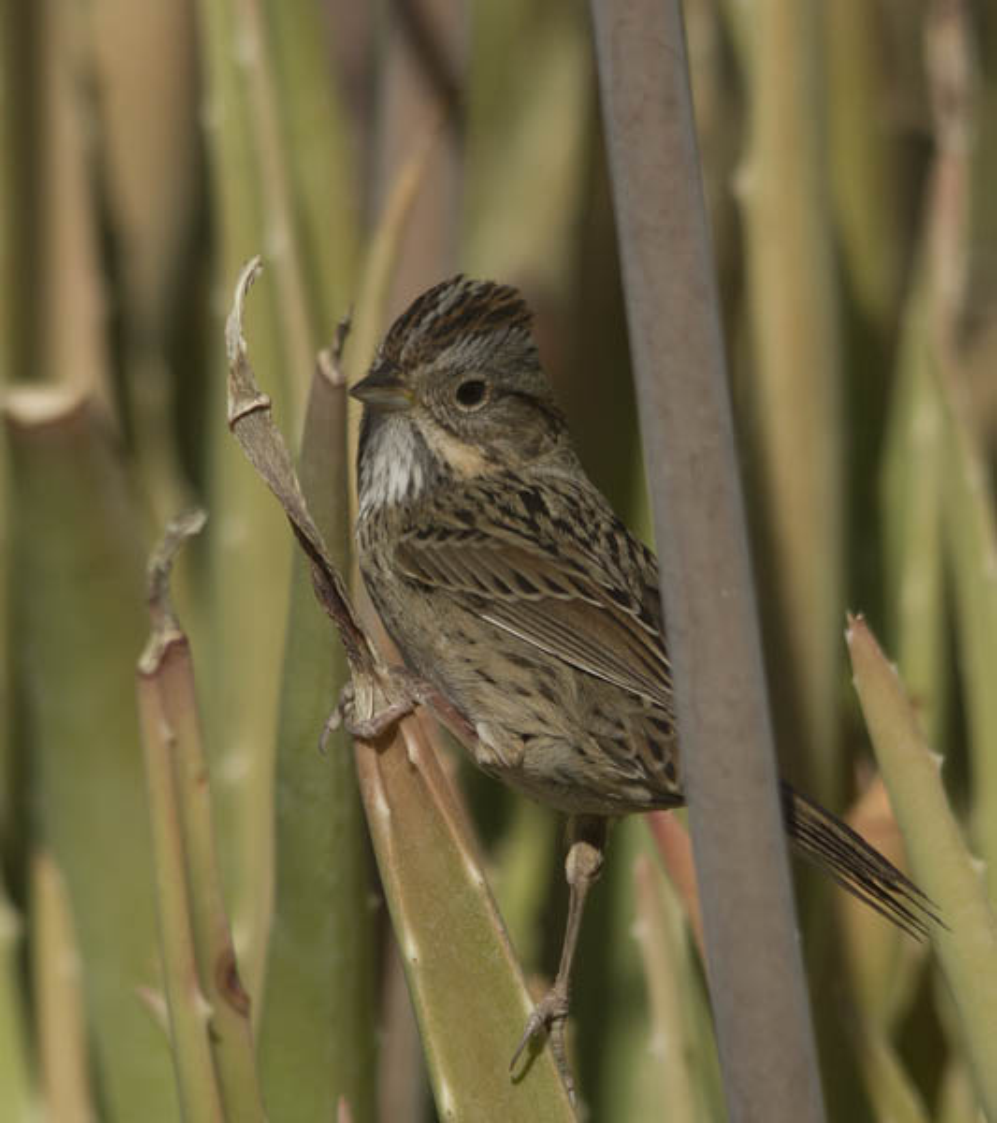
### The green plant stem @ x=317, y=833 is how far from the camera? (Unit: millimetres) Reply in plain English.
The camera is separated from the green plant stem @ x=317, y=833 by 405mm.

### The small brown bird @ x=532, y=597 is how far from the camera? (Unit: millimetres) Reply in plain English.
The camera is separated from the small brown bird @ x=532, y=597 by 477mm.

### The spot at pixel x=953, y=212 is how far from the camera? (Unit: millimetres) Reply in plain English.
The camera is separated from the spot at pixel x=953, y=212 by 543mm.

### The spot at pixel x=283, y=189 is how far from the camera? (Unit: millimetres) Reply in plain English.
The camera is separated from the spot at pixel x=283, y=189 by 490mm.

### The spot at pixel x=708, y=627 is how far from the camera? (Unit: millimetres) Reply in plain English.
The camera is separated from the spot at pixel x=708, y=627 by 315mm.

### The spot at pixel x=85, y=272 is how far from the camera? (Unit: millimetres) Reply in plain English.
The camera is separated from the spot at pixel x=85, y=272 by 552mm.

